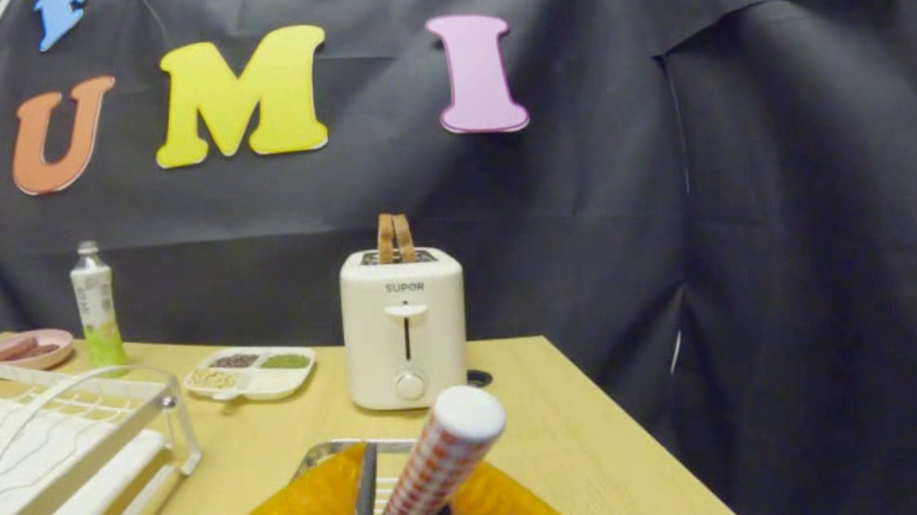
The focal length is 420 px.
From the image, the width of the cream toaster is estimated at 11.4 centimeters.
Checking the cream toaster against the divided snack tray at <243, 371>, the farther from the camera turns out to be the divided snack tray.
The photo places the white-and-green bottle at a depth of 46.2 centimeters.
